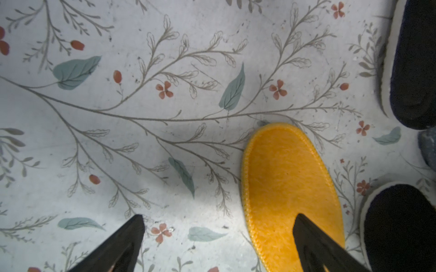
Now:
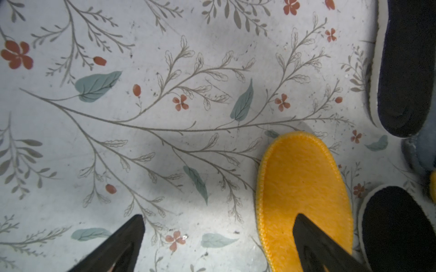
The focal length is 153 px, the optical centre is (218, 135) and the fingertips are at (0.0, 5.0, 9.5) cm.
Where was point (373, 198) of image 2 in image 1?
[379, 197]
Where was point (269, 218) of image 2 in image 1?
[258, 218]
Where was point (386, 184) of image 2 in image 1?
[395, 182]
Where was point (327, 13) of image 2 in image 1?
out of view
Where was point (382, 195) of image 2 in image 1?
[389, 193]
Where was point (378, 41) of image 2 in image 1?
[396, 16]
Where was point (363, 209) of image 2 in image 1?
[367, 208]
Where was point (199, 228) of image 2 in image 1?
[186, 222]
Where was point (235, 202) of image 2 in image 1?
[224, 196]
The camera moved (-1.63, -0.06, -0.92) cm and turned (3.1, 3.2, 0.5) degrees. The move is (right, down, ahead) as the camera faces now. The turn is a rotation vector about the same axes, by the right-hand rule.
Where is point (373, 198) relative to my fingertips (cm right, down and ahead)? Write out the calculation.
Match in image 1: (379, 197)
Lens distortion: small
With the camera's turn undone = (379, 197) rotated by (-3.1, -3.2, -0.5) degrees = (366, 202)
Shift in x = 366 − 373 = -7 px, too small to triangulate
Depth by eye ≈ 14.6 cm
Right of the camera ≈ 14.9 cm
Down from the camera ≈ 5.7 cm
Offset = (right, down, depth) − fingertips = (14.9, 5.7, 14.6) − (0.0, 5.0, 9.5) = (14.9, 0.7, 5.1) cm
Would the fingertips close on that exact spot? no
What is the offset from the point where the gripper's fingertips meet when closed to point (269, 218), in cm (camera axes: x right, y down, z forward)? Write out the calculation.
Match in image 1: (258, 218)
Lens distortion: small
With the camera's turn undone = (258, 218) rotated by (-3.1, -3.2, -0.5) degrees = (251, 228)
Shift in x = 251 − 269 = -18 px
Pixels from centre = 251 − 218 = 33 px
Depth = (focal length × move right − pixels from centre × move ahead) / shift = (153 × (-1.63) − 33 × (-0.92)) / (-18) = (-249.39 − (-30.36)) / (-18) = -219.03 / (-18) = 12.2 cm
Right of the camera ≈ 4.1 cm
Down from the camera ≈ 6.2 cm
Offset = (right, down, depth) − fingertips = (4.1, 6.2, 12.2) − (0.0, 5.0, 9.5) = (4.1, 1.2, 2.7) cm
Would the fingertips close on that exact spot? no
